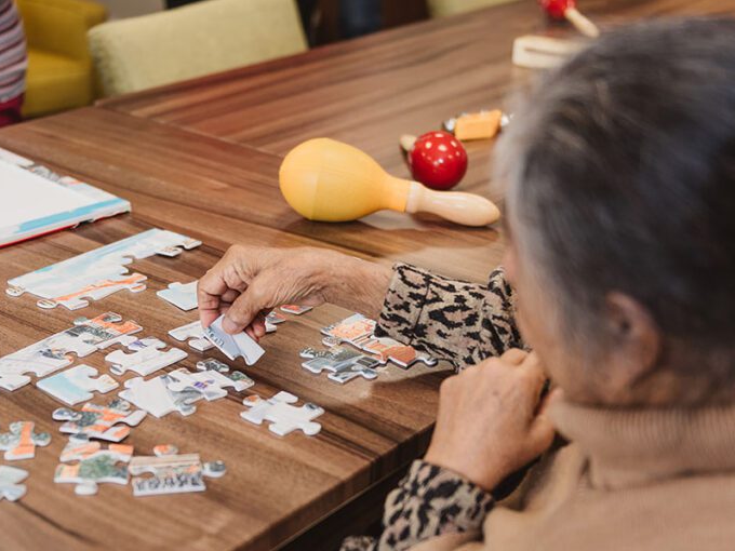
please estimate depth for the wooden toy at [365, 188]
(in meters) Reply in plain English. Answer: The z-distance from the camera to the wooden toy at [365, 188] is 1.54 m.
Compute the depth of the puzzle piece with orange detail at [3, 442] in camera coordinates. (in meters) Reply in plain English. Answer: The camera is separated from the puzzle piece with orange detail at [3, 442] by 1.19 m.
